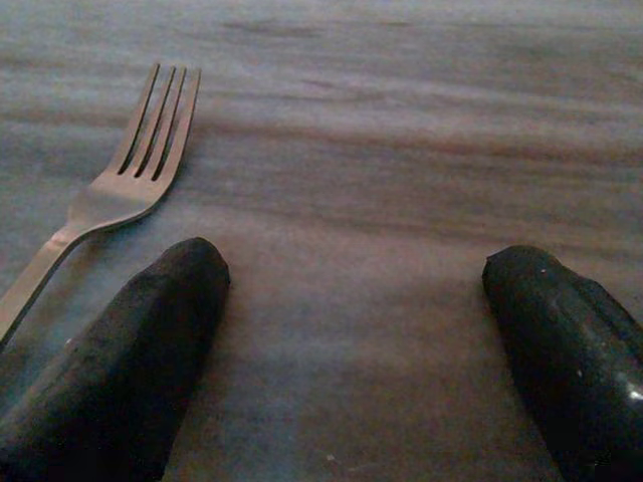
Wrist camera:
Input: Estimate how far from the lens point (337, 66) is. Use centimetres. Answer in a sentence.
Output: Its depth is about 15.6 cm.
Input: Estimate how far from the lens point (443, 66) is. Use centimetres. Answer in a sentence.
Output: Its depth is about 15.5 cm.
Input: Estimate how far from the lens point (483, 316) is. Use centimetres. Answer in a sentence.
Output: Its depth is about 9.4 cm.
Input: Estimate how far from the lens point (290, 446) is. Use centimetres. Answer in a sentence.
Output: Its depth is about 7.8 cm.
